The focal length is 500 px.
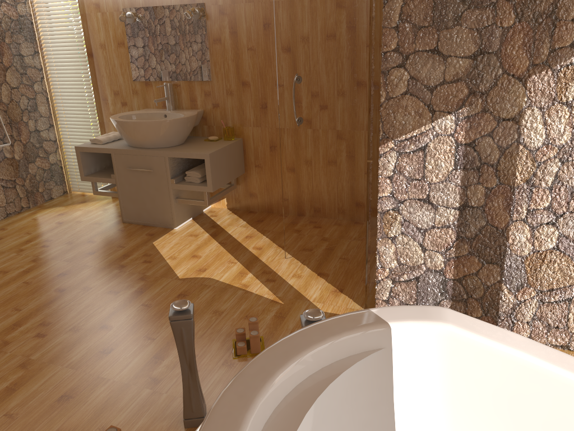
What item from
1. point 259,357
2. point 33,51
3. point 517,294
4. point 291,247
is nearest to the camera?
point 259,357

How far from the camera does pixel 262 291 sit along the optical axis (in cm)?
267

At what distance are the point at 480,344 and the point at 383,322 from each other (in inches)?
8.3

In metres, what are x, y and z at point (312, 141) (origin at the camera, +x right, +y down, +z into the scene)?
(0.15, -0.42, 2.83)

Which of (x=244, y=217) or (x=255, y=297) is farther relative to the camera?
(x=244, y=217)

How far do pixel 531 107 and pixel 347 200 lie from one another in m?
1.41

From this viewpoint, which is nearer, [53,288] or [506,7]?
[506,7]

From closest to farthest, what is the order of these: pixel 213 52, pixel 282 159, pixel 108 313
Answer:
pixel 108 313
pixel 282 159
pixel 213 52

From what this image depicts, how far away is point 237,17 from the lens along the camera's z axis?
3391 mm

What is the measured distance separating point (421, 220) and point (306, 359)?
48.8 inches

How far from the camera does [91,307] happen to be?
2586mm

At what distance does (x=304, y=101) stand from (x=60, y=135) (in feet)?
8.61

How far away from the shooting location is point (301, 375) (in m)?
1.01

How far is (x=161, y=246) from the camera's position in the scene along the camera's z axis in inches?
130

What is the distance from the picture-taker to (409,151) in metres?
2.03

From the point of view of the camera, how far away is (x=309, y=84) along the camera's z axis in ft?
8.92

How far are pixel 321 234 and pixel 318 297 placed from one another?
22.1 inches

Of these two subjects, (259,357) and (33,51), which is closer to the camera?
(259,357)

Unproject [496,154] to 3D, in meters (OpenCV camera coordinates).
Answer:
(0.80, -0.24, 1.91)

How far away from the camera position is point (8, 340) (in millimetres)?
2331

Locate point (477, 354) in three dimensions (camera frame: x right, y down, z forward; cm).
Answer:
(42, 30, 109)

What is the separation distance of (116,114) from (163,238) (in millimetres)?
1025

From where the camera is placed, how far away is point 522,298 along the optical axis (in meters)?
2.06
